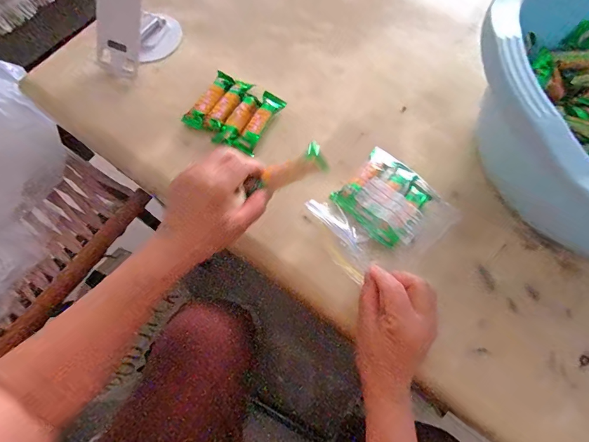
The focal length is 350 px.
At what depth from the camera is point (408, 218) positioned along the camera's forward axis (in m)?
0.396

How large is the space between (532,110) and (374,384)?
11.33 inches

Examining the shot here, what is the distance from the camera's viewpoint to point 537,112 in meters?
0.281

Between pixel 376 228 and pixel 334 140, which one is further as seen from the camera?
pixel 334 140

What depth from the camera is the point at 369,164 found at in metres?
0.423

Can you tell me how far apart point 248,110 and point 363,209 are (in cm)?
19.4

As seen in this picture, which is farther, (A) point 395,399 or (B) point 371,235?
(B) point 371,235

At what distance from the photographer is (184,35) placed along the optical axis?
53.6 centimetres

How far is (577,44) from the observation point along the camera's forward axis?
0.437 metres

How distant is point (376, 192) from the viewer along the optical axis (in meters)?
0.413

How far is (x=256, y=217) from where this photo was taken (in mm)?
347

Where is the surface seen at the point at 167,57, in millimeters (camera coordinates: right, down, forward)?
(-191, -245, 530)

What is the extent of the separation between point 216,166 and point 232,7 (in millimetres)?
401

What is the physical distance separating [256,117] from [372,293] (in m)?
0.260

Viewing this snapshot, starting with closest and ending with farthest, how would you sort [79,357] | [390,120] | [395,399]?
[79,357], [395,399], [390,120]

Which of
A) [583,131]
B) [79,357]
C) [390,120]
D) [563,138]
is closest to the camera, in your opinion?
[563,138]

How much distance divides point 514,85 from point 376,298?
0.222 m

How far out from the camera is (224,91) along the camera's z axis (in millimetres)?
470

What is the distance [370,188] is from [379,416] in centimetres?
23.9

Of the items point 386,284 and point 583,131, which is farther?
point 583,131

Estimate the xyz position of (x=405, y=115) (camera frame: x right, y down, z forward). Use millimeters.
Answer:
(154, -145, 489)

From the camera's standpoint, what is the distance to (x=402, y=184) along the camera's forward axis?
417 mm

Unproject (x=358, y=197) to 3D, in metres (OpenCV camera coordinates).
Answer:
(0.074, -0.027, 0.411)
